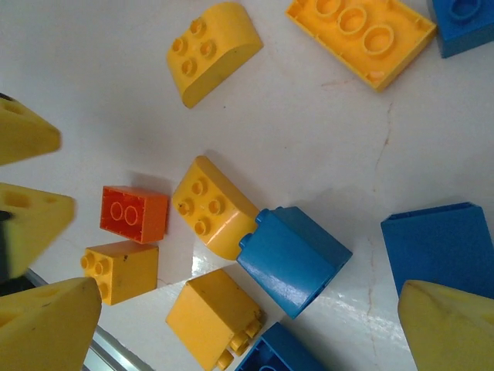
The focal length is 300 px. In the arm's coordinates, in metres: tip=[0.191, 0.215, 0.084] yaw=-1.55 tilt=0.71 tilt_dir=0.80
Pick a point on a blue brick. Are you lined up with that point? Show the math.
Blue brick: at (293, 259)
Spot straight below the gripper: (301, 265)
Offset right in the image ≈ -0.003 m
Offset up in the image ≈ 0.002 m
Image right, in the arm's axes = (cos(yaw), sin(yaw)) = (cos(-1.55), sin(-1.55)) = (0.021, -1.000)
Image up, in the arm's axes = (-sin(yaw), cos(yaw)) = (1.000, 0.021)
Move = offset right × image right + offset up × image up = -0.003 × (0.021, -1.000) + 0.002 × (1.000, 0.021) = (0.002, 0.003) m
Goal = tip + move = (0.191, 0.215) + (0.002, 0.003) = (0.193, 0.218) m
Distance to move = √(0.002² + 0.003²) = 0.004 m
Lined up (within 0.02 m)? 0.004 < 0.02, so yes
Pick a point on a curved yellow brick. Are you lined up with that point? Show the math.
Curved yellow brick: at (214, 205)
Spot straight below the gripper: (301, 265)
Offset right in the image ≈ -0.056 m
Offset up in the image ≈ 0.024 m
Image right, in the arm's axes = (cos(yaw), sin(yaw)) = (cos(-1.55), sin(-1.55)) = (0.021, -1.000)
Image up, in the arm's axes = (-sin(yaw), cos(yaw)) = (1.000, 0.021)
Move = offset right × image right + offset up × image up = -0.056 × (0.021, -1.000) + 0.024 × (1.000, 0.021) = (0.023, 0.057) m
Goal = tip + move = (0.191, 0.215) + (0.023, 0.057) = (0.214, 0.272) m
Distance to move = √(0.023² + 0.057²) = 0.061 m
Lined up (within 0.02 m)? 0.061 ≥ 0.02, so no
